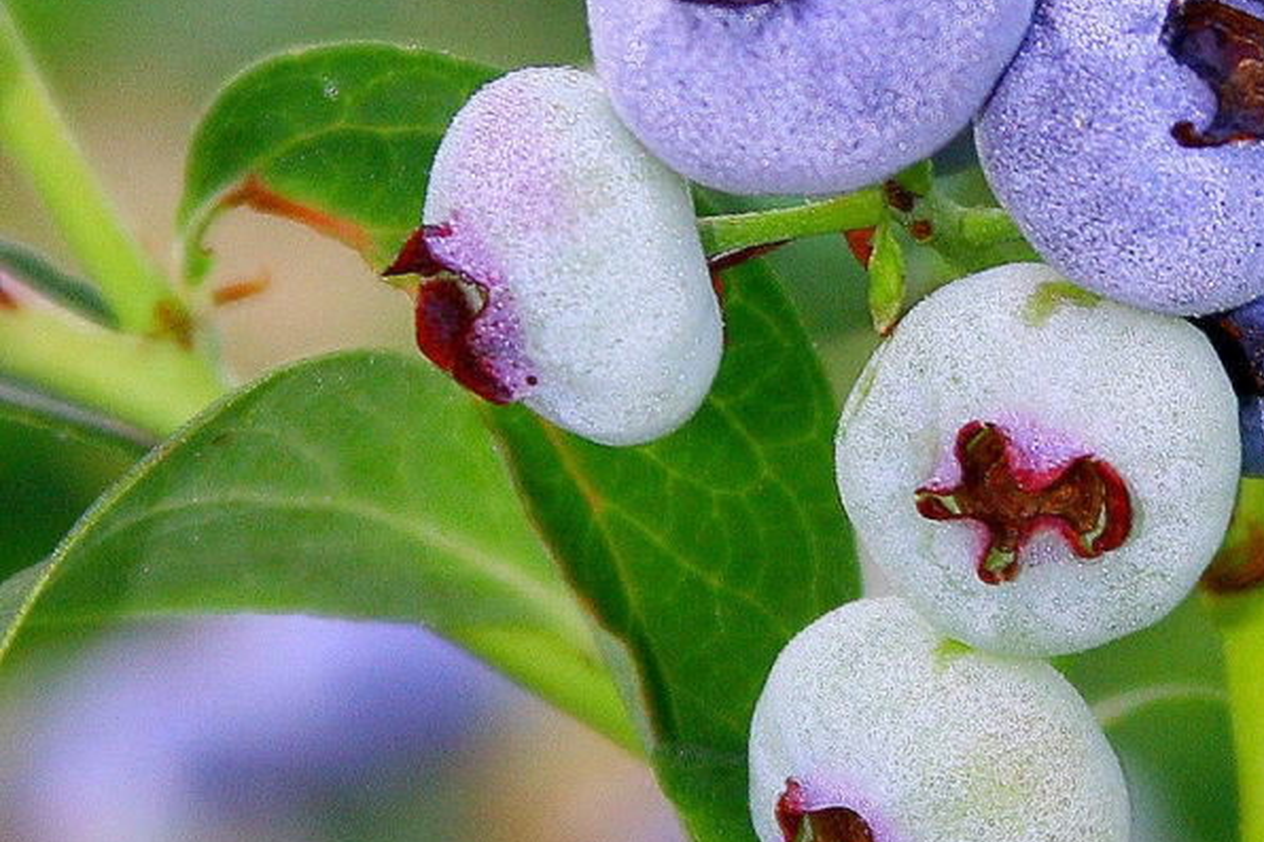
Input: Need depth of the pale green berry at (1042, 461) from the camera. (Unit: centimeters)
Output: 12.4 cm
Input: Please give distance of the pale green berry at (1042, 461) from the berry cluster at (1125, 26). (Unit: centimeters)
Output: 1.4 cm
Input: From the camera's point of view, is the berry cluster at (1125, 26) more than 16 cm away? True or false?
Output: False
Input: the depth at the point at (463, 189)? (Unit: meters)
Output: 0.126 m
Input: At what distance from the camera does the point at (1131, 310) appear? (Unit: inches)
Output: 5.0 in
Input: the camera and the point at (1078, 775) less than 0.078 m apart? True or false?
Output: False
